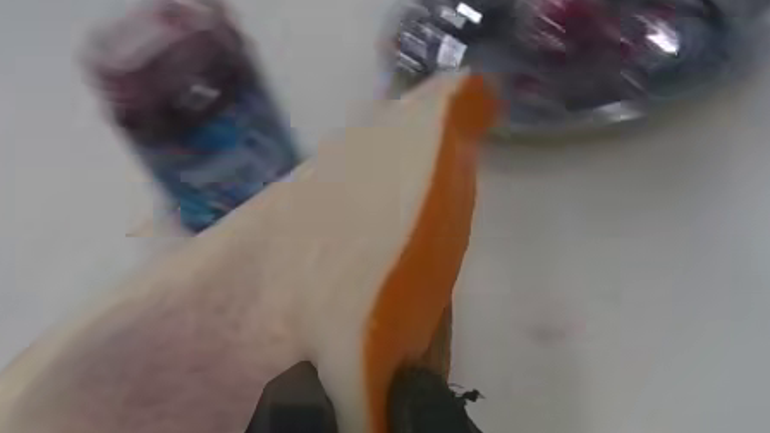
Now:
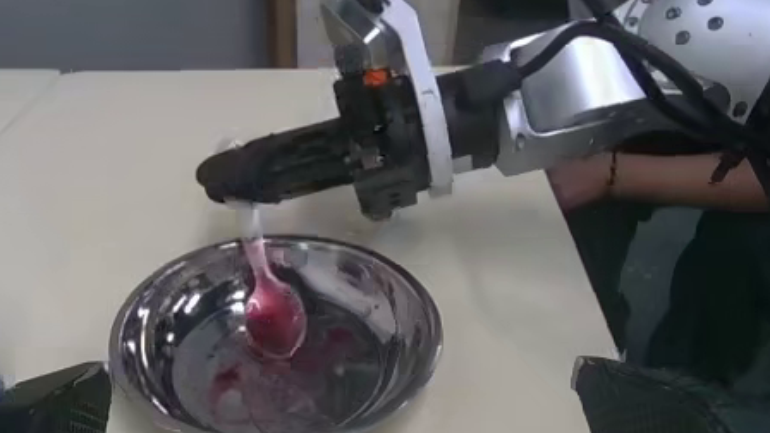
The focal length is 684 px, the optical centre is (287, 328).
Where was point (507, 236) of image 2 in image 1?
out of view
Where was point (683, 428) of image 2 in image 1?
on the gripper
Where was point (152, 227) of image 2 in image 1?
out of view
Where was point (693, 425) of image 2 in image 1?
on the gripper
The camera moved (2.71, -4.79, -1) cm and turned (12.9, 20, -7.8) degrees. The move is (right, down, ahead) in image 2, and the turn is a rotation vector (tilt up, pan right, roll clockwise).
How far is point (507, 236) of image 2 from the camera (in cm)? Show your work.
Match in image 1: out of view, so can't triangulate
Depth ≈ 37.8 cm
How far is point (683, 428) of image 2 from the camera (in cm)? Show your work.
Match in image 1: it moves with the camera, so can't triangulate
Depth ≈ 7.5 cm
